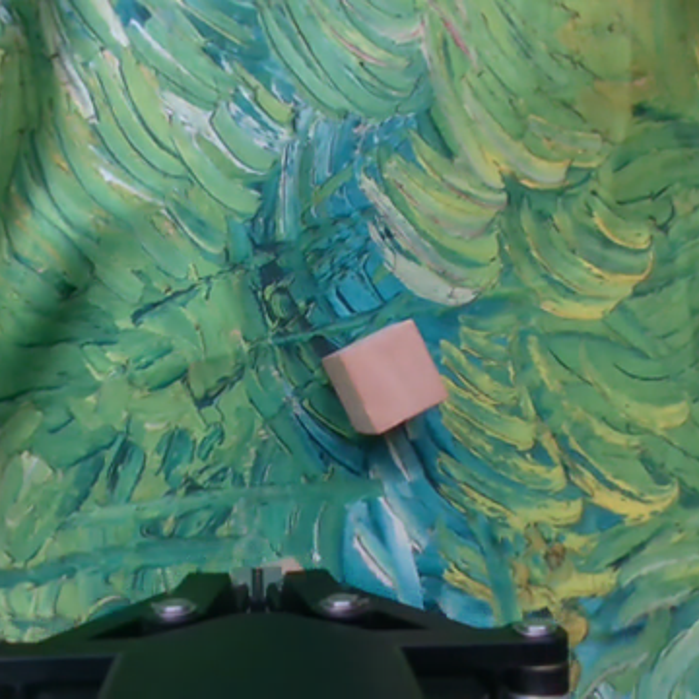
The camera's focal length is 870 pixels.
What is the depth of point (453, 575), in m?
0.325
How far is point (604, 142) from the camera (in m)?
0.345
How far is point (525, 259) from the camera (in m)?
0.337
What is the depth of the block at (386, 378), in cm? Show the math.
Physical span ≈ 3.4 cm
Edge pixels: (343, 401), (429, 357)
Span in the image = √((429 − 343)² + (401 − 357)²) = 97 px
Distance = focal length × physical span / span in the image = 870 × 3.4 / 97 = 30.5 cm
